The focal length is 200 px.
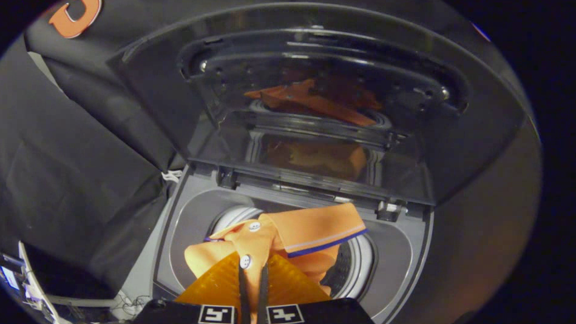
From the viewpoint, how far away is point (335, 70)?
97 millimetres

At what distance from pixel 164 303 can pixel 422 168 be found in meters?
0.214

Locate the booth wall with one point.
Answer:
[62,178]

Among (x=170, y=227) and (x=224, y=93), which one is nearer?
(x=224, y=93)

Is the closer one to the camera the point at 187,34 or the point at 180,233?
the point at 187,34

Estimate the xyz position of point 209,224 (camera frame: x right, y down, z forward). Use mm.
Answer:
(-124, 115, 283)

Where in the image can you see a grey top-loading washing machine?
(408, 263)

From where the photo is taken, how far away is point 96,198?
56.5 cm

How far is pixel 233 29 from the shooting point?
0.086 m

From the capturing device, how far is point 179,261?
215 millimetres

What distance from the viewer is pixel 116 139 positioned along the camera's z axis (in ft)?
1.891

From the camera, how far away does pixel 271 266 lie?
0.345 ft

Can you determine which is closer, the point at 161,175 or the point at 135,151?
the point at 135,151

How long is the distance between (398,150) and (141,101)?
247 mm

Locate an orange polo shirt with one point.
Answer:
[298, 236]

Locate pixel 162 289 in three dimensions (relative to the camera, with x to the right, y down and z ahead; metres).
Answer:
(-0.172, 0.211, 0.177)

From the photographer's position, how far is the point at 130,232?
0.724 metres

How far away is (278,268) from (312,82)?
0.133 metres

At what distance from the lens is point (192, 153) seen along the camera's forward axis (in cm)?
22.0

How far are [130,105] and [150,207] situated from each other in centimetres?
64.9
